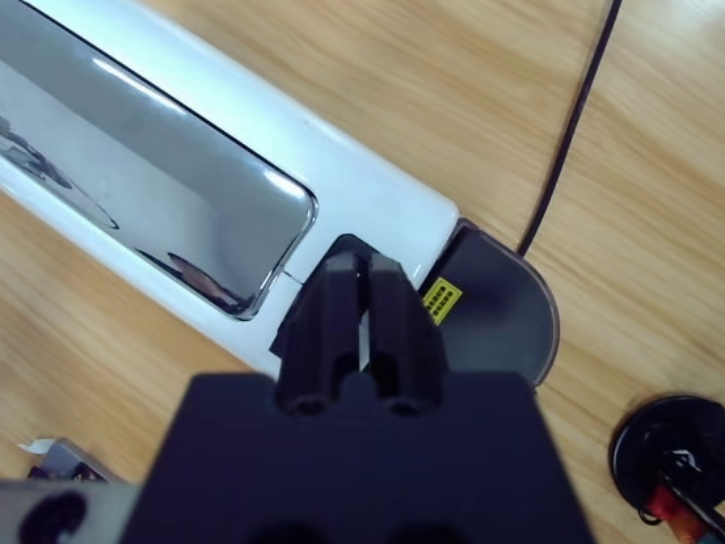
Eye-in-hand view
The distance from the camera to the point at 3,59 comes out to 12.9 cm.
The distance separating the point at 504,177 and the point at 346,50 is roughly 17.0 cm.
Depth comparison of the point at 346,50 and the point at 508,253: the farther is the point at 346,50.
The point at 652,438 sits 32.1 cm from the camera.
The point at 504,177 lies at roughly 32.7 cm from the camera.
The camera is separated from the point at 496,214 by 32.9 cm.
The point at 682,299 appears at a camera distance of 31.9 cm.
